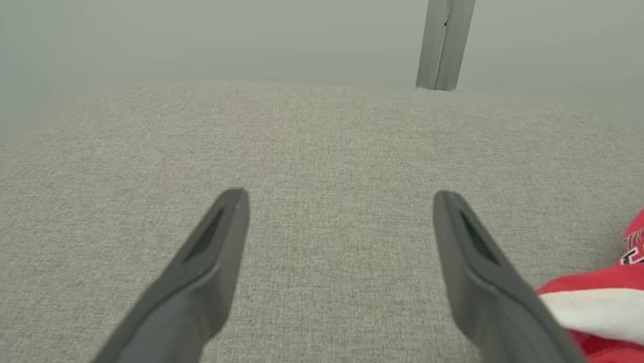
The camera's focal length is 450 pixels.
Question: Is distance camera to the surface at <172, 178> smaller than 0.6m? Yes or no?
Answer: yes

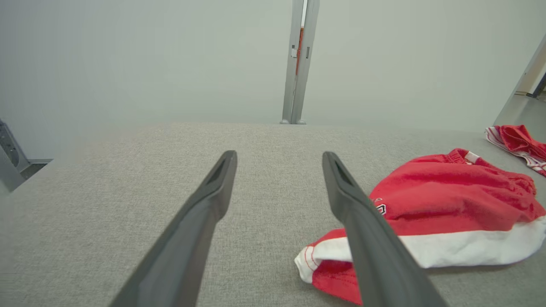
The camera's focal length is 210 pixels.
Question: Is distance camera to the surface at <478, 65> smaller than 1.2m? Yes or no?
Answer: yes

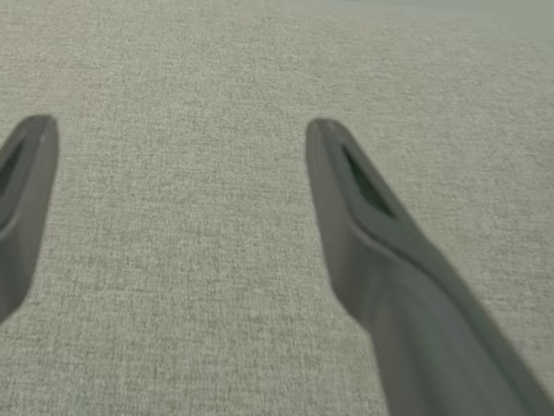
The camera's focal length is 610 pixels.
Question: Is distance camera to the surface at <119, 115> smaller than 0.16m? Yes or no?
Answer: no

